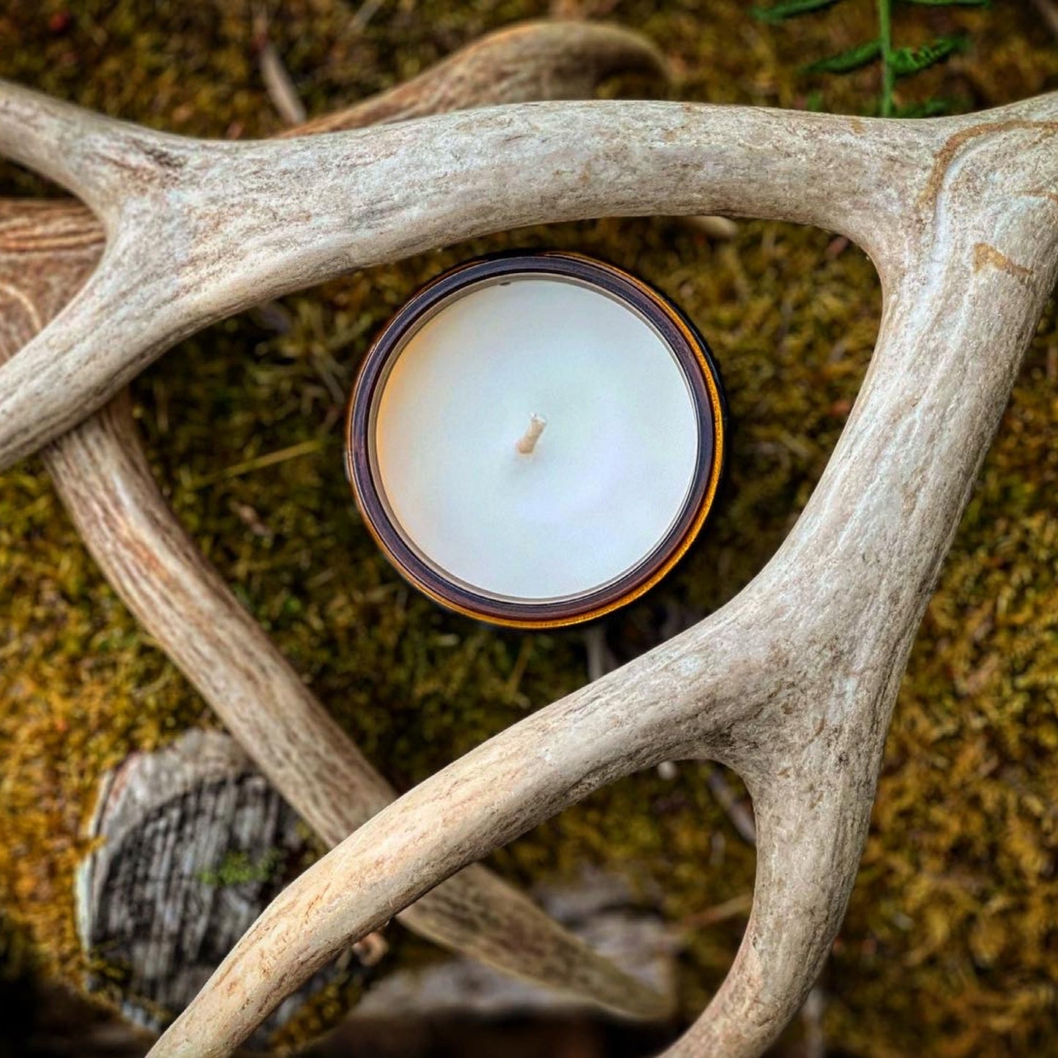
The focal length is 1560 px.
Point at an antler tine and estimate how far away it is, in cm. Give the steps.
Location: (506, 73)
Edges: (277, 137), (649, 42)
Span in the image = sqrt((649 - 277)^2 + (137 - 42)^2) = 384 px
Real span: about 8.3 cm
Depth = focal length * real span / span in the image = 1560 * 8.3 / 384 = 33.7 cm
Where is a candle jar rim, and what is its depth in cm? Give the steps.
Location: (675, 345)
Edges: (380, 545), (694, 329)
Span in the image = sqrt((694 - 380)^2 + (545 - 329)^2) = 381 px
Real span: about 7.3 cm
Depth = focal length * real span / span in the image = 1560 * 7.3 / 381 = 29.9 cm
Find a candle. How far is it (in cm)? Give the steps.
Location: (534, 438)
Edges: (370, 527), (703, 346)
Span in the image = sqrt((703 - 370)^2 + (527 - 346)^2) = 379 px
Real span: about 7.4 cm
Depth = focal length * real span / span in the image = 1560 * 7.4 / 379 = 30.5 cm
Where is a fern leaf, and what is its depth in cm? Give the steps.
Location: (848, 59)
Edges: (804, 72), (880, 49)
Span in the image = sqrt((880 - 804)^2 + (72 - 49)^2) = 79 px
Real span: about 1.7 cm
Depth = focal length * real span / span in the image = 1560 * 1.7 / 79 = 33.6 cm
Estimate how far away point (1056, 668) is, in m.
0.351
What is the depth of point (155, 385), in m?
0.355
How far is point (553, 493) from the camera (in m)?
0.307
